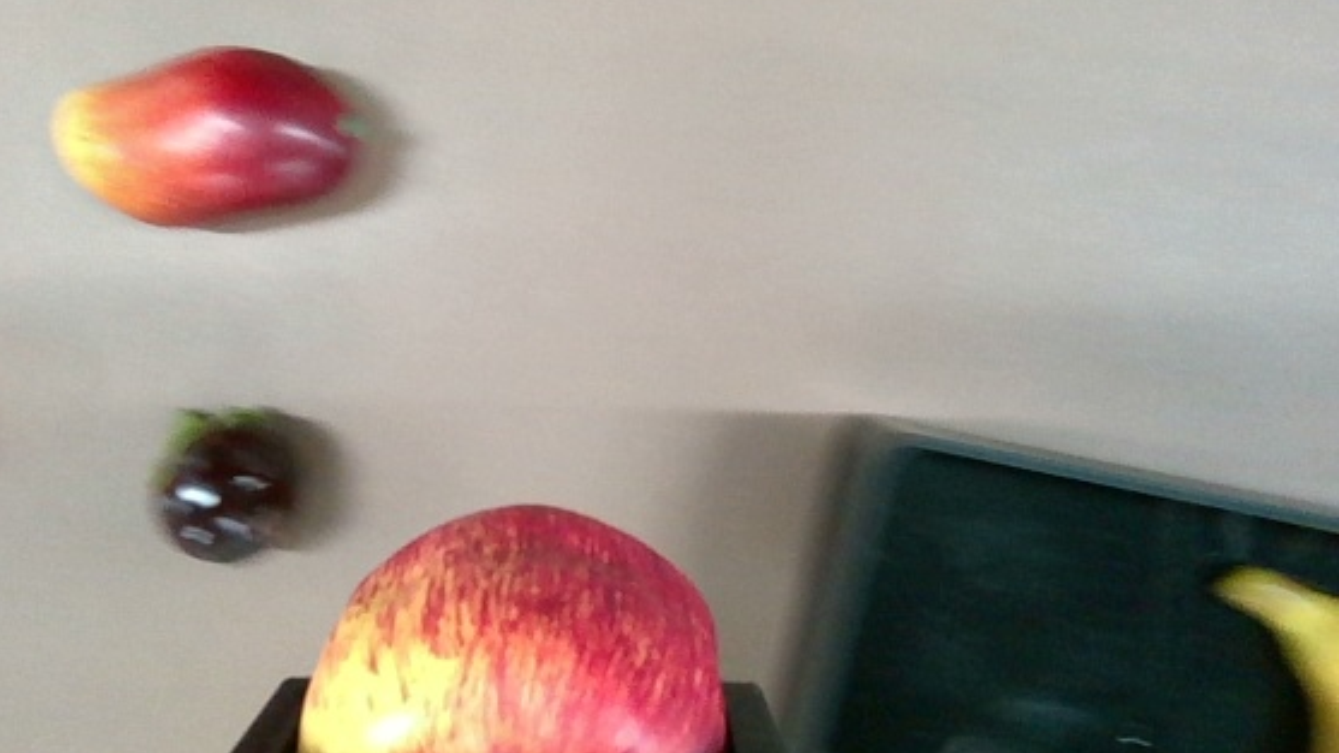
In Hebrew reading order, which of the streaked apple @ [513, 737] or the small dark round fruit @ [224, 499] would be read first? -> the streaked apple
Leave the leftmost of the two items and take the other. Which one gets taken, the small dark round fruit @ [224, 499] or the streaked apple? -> the streaked apple
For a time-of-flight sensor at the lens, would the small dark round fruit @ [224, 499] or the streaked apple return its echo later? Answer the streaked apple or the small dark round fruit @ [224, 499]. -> the small dark round fruit
